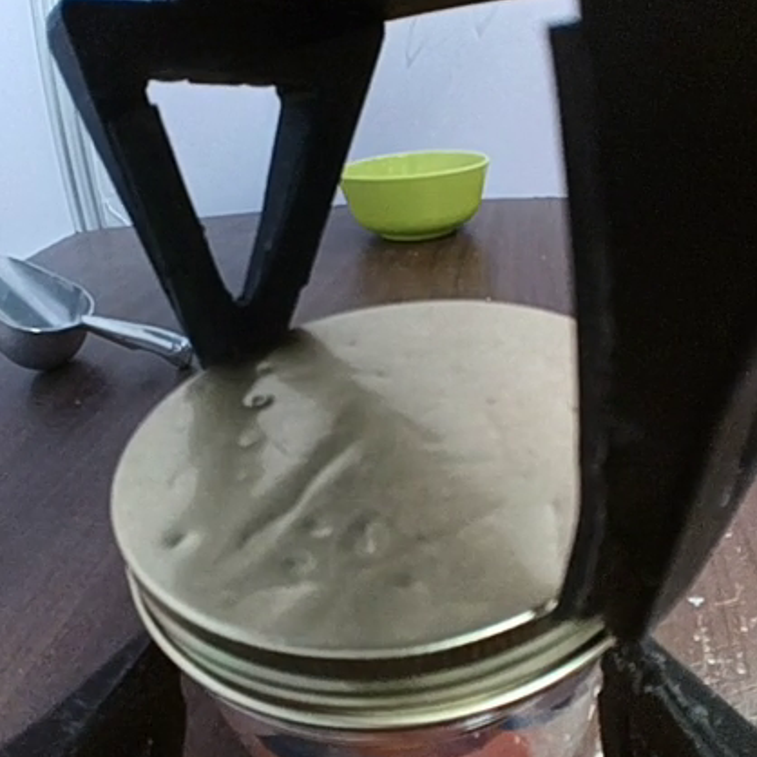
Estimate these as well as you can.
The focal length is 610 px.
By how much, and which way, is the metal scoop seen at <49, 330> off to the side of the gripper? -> 17.1 centimetres left to line up with the metal scoop seen at <49, 330>.
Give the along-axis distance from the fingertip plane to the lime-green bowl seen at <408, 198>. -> 34.5 centimetres more.
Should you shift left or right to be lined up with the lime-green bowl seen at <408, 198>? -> Right, that's it.
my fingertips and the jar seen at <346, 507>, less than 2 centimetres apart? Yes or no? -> no
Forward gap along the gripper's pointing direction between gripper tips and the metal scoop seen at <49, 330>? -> 19.0 centimetres along the approach axis.
